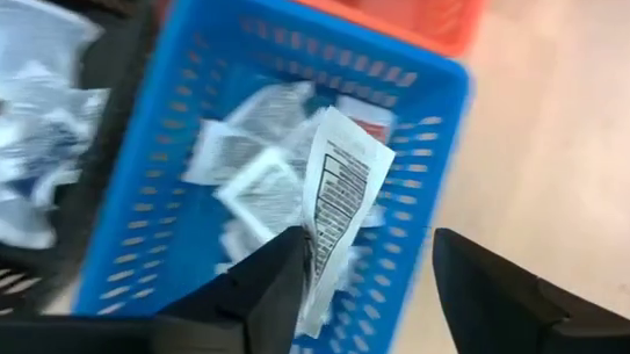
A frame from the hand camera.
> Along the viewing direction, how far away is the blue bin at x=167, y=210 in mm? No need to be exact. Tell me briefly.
It's 170 millimeters away.
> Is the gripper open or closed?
The gripper is open, with a clear gap between its two fingers.
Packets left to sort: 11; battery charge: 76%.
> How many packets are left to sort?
There are 11 packets left to sort.
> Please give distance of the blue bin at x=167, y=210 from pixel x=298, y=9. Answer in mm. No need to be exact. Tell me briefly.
Around 102 millimeters.
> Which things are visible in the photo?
The photo shows a blue perforated basket holding white printed packets, part of a red-orange container, a dark container with more packets, a light wooden-looking surface and two black gripper fingers.
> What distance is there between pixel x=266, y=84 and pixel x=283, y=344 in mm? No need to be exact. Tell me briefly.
Close to 131 millimeters.
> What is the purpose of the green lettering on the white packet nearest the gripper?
The lettering on that white packet is black or dark grey rather than green, and its purpose cannot be determined from the photo.
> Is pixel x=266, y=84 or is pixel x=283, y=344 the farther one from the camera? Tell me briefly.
Farther: pixel x=266, y=84
